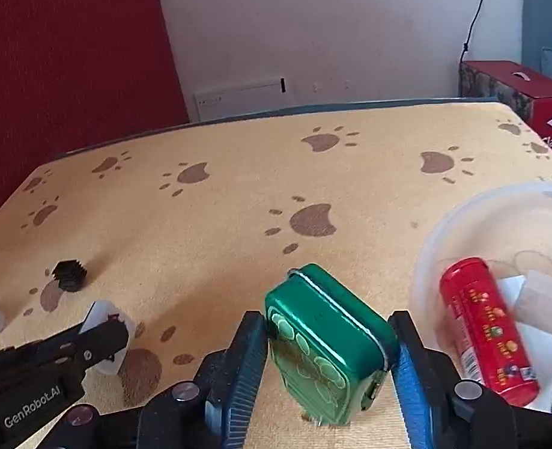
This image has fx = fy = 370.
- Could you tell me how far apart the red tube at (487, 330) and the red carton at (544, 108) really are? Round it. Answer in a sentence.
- The distance is about 45 in.
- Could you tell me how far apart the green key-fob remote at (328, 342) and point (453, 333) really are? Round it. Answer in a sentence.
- That's roughly 5 in.
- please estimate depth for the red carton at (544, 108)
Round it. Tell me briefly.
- Looks like 36 in.
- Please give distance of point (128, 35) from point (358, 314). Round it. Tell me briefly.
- Around 49 in.
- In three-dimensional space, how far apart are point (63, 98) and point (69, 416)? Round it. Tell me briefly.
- About 34 in.
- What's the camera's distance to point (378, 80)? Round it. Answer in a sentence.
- It's about 58 in away.
